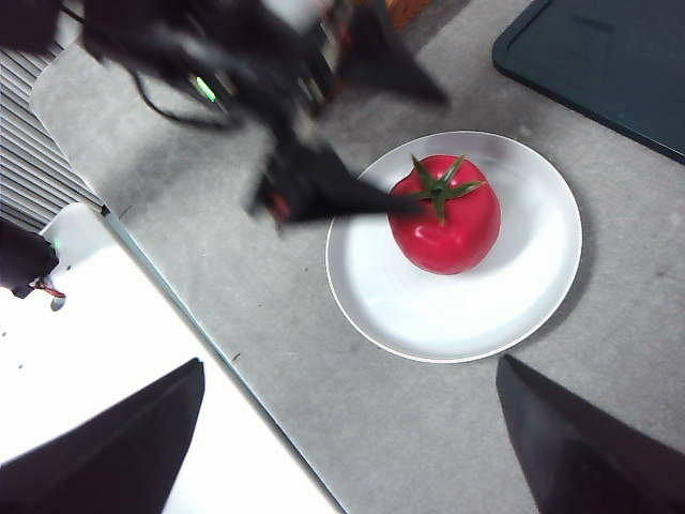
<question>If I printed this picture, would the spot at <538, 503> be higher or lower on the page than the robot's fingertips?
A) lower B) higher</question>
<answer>A) lower</answer>
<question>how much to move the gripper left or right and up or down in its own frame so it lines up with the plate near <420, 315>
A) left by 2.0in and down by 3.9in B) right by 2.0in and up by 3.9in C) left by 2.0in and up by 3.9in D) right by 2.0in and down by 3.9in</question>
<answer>D) right by 2.0in and down by 3.9in</answer>
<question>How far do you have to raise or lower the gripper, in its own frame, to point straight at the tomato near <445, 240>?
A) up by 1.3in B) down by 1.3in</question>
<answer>B) down by 1.3in</answer>
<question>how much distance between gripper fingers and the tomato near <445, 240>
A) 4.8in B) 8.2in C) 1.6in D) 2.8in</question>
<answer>B) 8.2in</answer>
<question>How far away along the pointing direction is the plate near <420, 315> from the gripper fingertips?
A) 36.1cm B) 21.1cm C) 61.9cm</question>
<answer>B) 21.1cm</answer>
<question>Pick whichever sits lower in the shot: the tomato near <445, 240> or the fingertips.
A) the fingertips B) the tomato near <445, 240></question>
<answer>A) the fingertips</answer>
